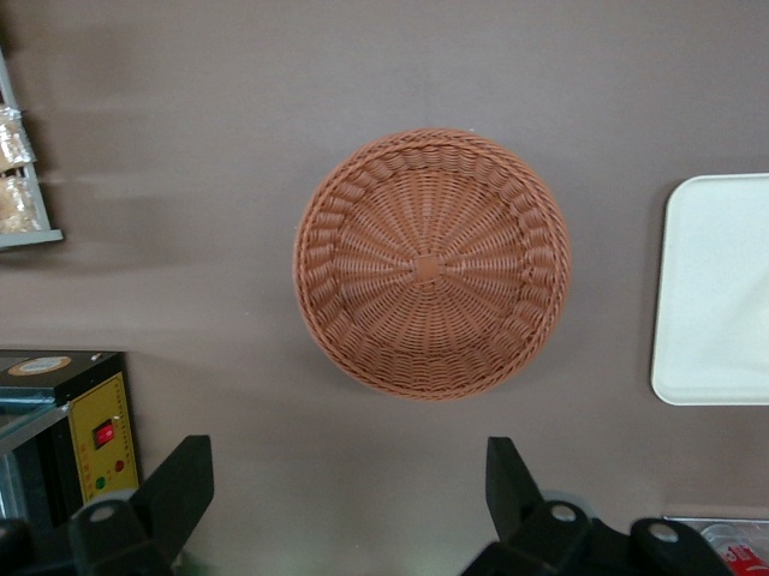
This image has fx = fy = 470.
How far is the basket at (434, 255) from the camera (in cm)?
49.0
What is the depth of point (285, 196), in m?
0.54
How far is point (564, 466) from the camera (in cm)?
58.8
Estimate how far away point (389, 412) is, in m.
0.59
